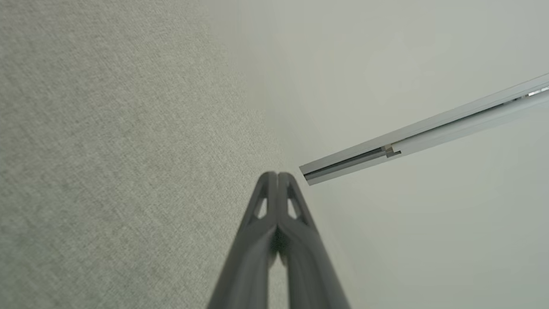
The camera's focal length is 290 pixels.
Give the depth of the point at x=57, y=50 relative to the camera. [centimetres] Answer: 16.6 centimetres
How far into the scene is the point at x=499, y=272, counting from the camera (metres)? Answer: 0.766 metres
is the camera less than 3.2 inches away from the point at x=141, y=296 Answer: no
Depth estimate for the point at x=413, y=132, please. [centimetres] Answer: 69.3 centimetres
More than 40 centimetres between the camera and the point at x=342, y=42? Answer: yes
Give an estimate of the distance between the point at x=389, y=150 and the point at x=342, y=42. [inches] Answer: 11.7 inches
